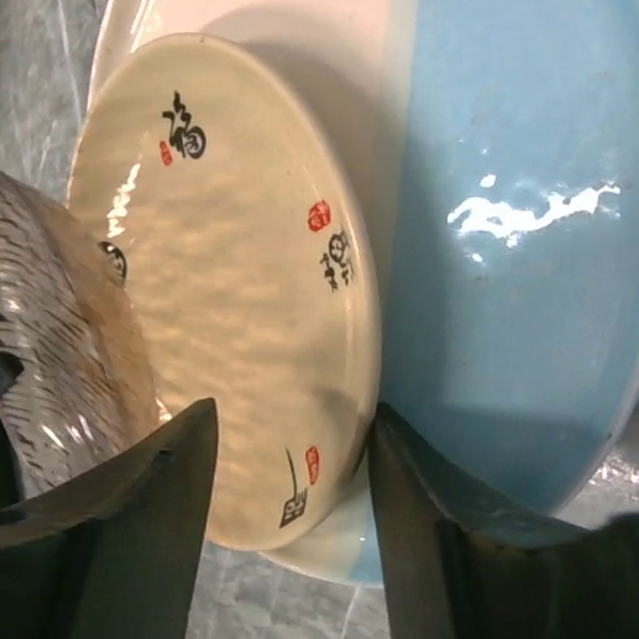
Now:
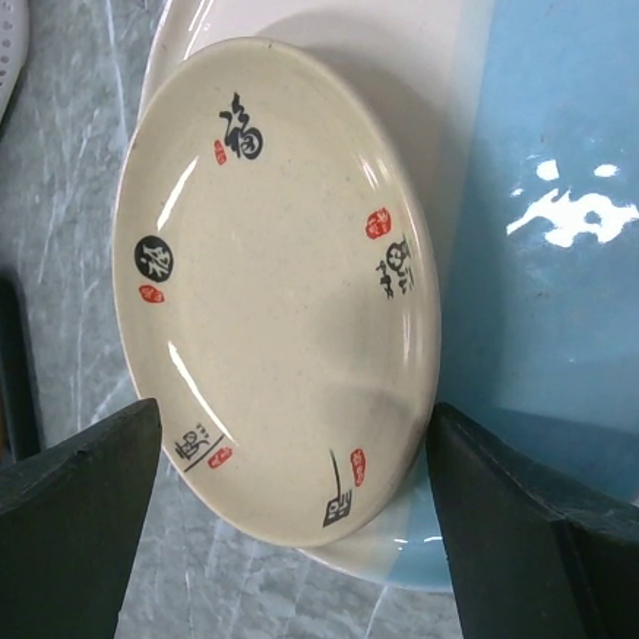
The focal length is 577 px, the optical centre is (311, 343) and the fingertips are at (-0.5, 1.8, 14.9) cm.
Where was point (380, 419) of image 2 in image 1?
[330, 416]
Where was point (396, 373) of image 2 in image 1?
[343, 368]
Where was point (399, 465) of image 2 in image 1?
[347, 463]
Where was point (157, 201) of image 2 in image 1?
[107, 205]
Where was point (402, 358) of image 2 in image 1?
[347, 353]
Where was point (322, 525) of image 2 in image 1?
[279, 526]
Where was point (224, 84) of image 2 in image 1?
[163, 82]
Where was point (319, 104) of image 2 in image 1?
[255, 98]
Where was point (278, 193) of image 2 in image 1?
[223, 191]
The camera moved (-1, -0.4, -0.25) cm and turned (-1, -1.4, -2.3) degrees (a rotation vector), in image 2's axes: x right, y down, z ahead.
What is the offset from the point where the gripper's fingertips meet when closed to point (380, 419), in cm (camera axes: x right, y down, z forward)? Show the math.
Match in image 1: (330, 416)
Lens distortion: small
Without the rotation = (330, 416) rotated by (1, 1.4, 2.3) degrees = (341, 407)
Disparity in x = 341 - 380 = -39 px
Pixels from centre = 341 - 311 = 30 px
Depth = (focal length * move right - pixels from centre * move ahead) / disparity = (577 * (-1) - 30 * (-0.25)) / (-39) = (-577 - (-7.5)) / (-39) = -569.5 / (-39) = 14.6 cm
Right of the camera = (x - centre x) * depth / focal length = (380 - 311) * 14.6 / 577 = 1.7 cm
Down from the camera = (y - centre y) * depth / focal length = (419 - 343) * 14.6 / 577 = 1.9 cm
From the fingertips = (right, down, depth) - fingertips = (1.7, 1.9, 14.6) - (-0.5, 1.8, 14.9) = (2.2, 0.1, -0.3) cm
Would closing now pinch that exact spot? maybe
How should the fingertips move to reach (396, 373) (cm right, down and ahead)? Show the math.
Match in image 1: (343, 368)
Lens distortion: small
Without the rotation = (343, 368) rotated by (1, 1.4, 2.3) degrees = (356, 360)
Disparity in x = 356 - 396 = -40 px
Pixels from centre = 356 - 311 = 45 px
Depth = (focal length * move right - pixels from centre * move ahead) / disparity = (577 * (-1) - 45 * (-0.25)) / (-40) = (-577 - (-11.25)) / (-40) = -565.75 / (-40) = 14.1 cm
Right of the camera = (x - centre x) * depth / focal length = (396 - 311) * 14.1 / 577 = 2.1 cm
Down from the camera = (y - centre y) * depth / focal length = (373 - 343) * 14.1 / 577 = 0.7 cm
From the fingertips = (right, down, depth) - fingertips = (2.1, 0.7, 14.1) - (-0.5, 1.8, 14.9) = (2.6, -1.1, -0.8) cm
Would closing now pinch that exact spot? maybe
